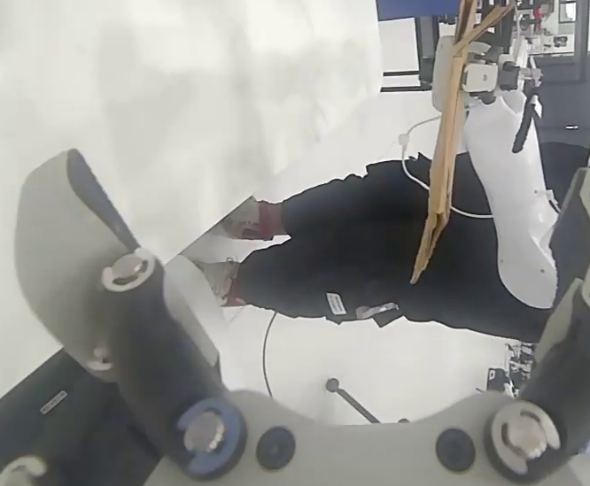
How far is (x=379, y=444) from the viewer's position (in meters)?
0.063

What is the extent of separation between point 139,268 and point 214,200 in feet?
0.943

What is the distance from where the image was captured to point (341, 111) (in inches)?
21.42

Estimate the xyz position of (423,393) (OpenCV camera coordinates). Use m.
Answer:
(0.950, 1.115, 3.282)

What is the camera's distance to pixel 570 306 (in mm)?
81

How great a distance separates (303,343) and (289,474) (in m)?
1.930

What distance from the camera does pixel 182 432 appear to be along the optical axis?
0.067 metres

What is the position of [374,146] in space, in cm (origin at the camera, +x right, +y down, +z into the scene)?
(46.3, -56.5, 245.3)

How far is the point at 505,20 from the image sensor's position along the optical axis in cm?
33.1

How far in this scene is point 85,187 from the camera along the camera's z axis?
3.71 inches

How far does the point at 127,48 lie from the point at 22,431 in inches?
23.71

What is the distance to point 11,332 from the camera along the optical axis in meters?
0.251

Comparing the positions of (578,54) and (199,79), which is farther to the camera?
(578,54)

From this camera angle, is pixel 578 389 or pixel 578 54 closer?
pixel 578 389

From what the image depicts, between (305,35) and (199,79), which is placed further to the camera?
(305,35)

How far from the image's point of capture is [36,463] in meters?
0.079

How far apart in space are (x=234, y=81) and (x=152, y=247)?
155mm
